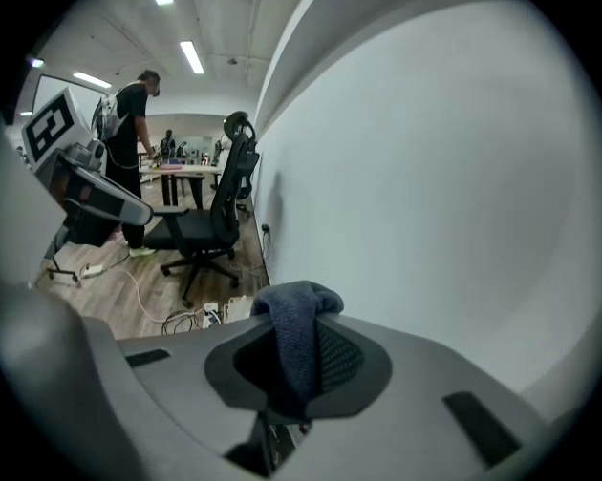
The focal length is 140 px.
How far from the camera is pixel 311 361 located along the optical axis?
80 mm

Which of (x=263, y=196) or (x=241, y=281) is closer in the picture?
(x=241, y=281)

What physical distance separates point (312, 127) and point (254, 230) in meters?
1.661

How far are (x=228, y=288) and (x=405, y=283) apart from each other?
3.757 ft

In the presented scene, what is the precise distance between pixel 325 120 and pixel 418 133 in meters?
0.344

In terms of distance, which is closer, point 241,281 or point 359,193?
point 359,193

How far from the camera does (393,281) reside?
209 millimetres

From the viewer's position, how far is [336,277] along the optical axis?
349 mm

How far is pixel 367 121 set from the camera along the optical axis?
24.1cm

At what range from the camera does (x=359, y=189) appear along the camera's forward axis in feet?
0.916

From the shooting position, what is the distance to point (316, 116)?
44.2 centimetres

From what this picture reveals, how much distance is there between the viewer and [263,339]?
71 millimetres

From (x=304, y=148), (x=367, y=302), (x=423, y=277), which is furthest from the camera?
(x=304, y=148)

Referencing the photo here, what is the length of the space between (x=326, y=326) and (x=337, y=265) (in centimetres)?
27.9

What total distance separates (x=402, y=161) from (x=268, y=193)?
1163 mm

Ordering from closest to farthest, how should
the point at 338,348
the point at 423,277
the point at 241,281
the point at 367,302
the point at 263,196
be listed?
the point at 338,348 < the point at 423,277 < the point at 367,302 < the point at 241,281 < the point at 263,196

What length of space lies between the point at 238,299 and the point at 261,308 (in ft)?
2.017

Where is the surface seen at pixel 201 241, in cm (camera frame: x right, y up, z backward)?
(-56.7, -0.8, -72.6)

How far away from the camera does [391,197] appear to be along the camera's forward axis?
213 millimetres

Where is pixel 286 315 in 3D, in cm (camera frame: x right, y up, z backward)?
(-0.9, -4.7, -8.5)

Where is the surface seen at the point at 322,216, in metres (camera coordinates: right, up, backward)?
(0.063, 0.072, -0.418)

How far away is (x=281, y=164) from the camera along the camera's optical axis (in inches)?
35.06

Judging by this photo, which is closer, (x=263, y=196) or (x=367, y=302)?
(x=367, y=302)
